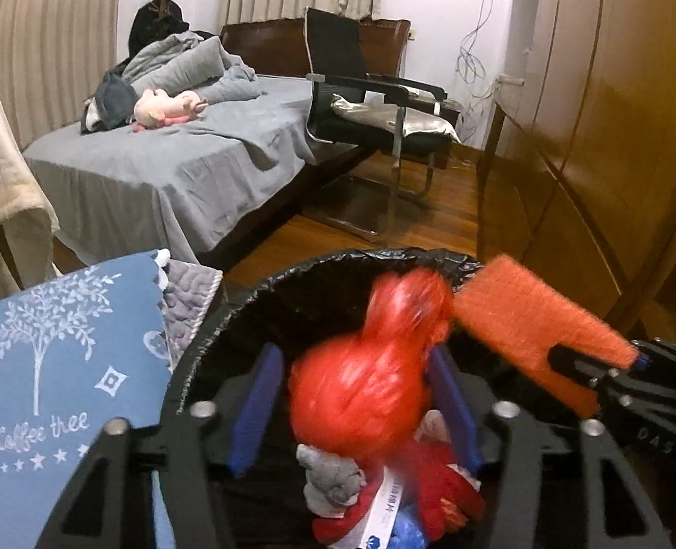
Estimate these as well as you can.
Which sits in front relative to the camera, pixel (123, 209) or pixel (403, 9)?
pixel (123, 209)
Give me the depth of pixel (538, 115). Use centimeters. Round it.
66
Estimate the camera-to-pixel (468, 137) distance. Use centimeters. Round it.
211
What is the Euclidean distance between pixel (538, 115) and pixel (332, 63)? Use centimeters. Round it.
84
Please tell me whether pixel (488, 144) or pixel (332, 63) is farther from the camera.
pixel (488, 144)
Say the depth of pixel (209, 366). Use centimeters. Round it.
22
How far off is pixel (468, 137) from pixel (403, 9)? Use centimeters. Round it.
117
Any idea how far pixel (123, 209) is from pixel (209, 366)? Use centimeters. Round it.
76
